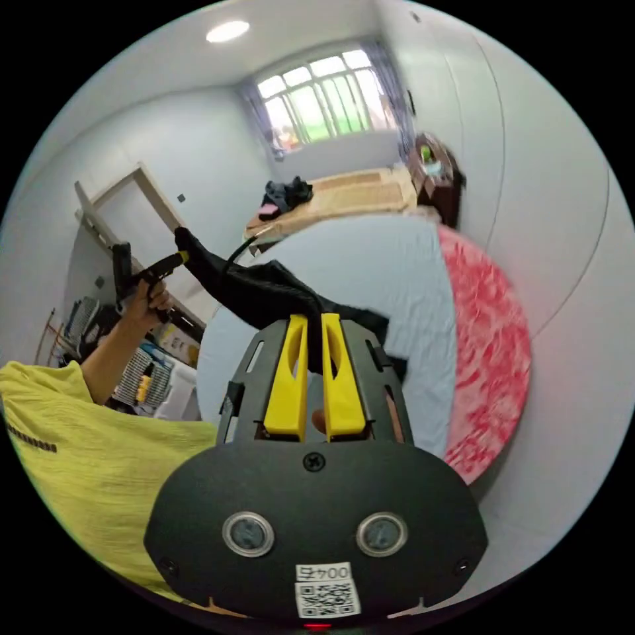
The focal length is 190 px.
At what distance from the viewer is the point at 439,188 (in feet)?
3.986

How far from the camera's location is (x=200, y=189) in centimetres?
296.8

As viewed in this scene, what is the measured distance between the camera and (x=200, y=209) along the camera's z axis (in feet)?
10.211

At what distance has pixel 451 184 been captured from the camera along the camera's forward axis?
3.585ft

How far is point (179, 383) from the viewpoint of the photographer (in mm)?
1473

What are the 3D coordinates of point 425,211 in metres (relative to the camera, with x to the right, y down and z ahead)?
(1.227, -1.233, 1.624)

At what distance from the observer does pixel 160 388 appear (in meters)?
1.304

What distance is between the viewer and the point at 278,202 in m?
2.950

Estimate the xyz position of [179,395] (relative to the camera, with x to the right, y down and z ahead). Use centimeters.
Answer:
(-134.6, 71.8, 146.7)

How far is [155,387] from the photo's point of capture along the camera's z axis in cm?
126.6

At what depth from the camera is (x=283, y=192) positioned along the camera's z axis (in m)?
2.952
